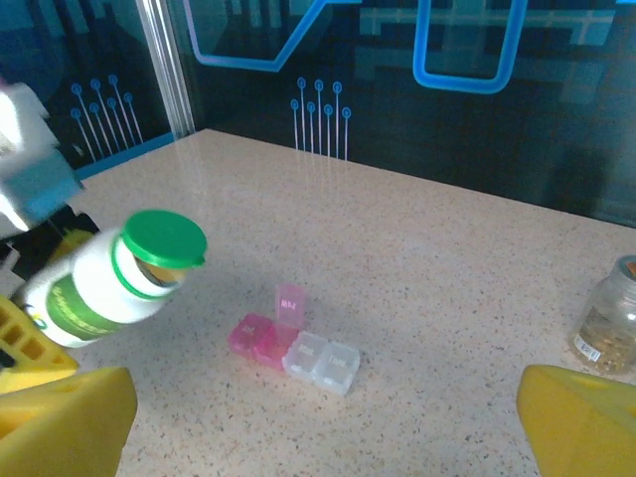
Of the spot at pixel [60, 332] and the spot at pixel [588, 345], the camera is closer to the spot at pixel [60, 332].
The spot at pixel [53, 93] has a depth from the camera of 67.7 centimeters.
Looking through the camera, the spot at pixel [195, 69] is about 81.0 centimeters away.
